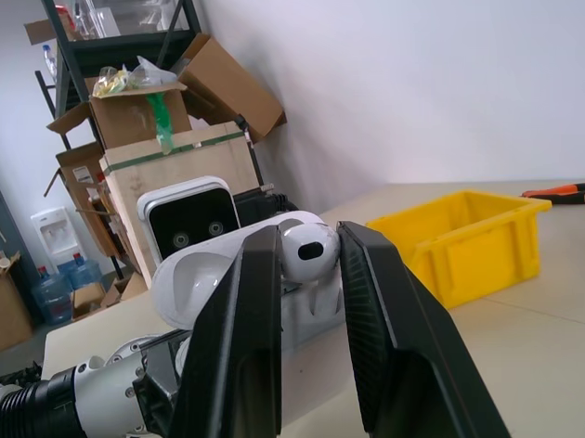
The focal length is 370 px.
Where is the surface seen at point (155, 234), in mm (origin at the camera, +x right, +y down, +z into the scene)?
(-66, 7, 176)

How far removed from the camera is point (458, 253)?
358 mm

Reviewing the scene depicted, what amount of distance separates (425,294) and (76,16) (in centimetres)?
169.6

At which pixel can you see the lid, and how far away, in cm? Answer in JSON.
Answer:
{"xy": [182, 275], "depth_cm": 10.5}

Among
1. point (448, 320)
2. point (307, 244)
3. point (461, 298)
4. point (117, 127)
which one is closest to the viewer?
point (448, 320)

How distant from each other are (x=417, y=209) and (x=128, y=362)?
1.257ft

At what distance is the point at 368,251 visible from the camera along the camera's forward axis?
77 millimetres

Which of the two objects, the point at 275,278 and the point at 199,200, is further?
the point at 199,200

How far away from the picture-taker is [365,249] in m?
0.077

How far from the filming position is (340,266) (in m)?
0.096

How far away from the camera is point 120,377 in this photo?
193 millimetres

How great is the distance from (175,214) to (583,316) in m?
0.344

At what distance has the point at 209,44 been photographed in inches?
39.65

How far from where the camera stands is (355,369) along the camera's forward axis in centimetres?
7.4

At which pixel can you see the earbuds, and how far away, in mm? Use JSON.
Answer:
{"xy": [306, 251], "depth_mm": 93}

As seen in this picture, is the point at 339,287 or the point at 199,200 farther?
the point at 199,200

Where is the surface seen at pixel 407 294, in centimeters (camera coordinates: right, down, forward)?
(2.1, 1.4, 6.6)

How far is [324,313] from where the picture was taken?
10.3cm

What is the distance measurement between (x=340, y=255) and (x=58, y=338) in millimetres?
682
